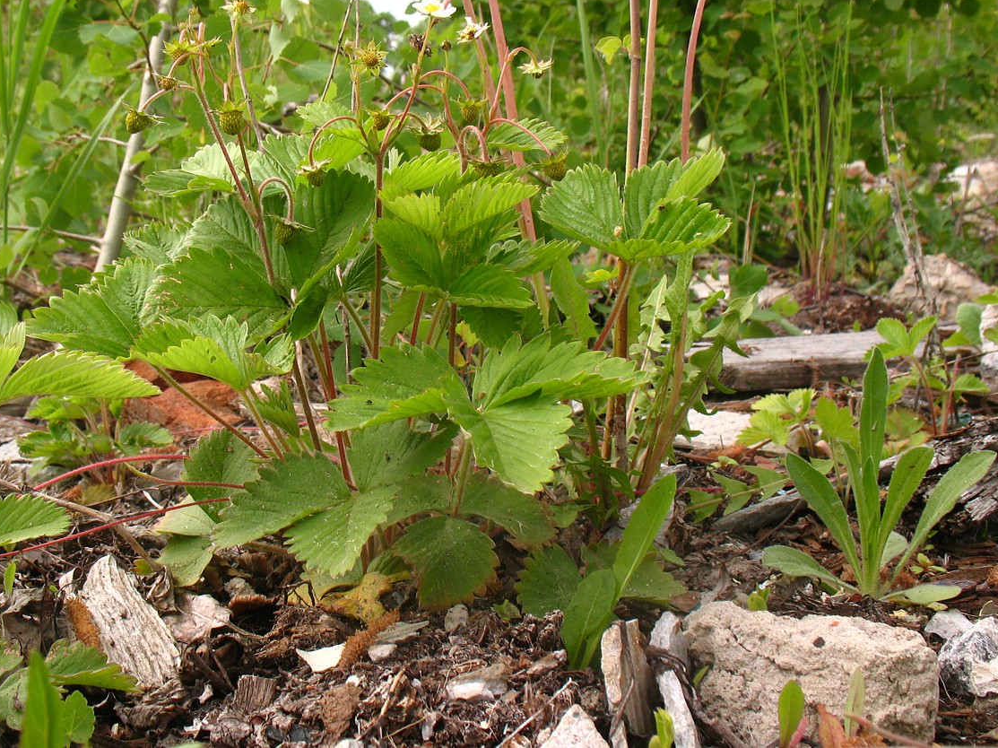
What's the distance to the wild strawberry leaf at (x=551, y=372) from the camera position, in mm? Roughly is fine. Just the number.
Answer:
378
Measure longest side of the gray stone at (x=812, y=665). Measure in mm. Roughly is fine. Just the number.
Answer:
78
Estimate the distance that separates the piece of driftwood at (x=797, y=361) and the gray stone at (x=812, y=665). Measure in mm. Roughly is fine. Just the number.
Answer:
352
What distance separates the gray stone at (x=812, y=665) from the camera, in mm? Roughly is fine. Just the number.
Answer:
363
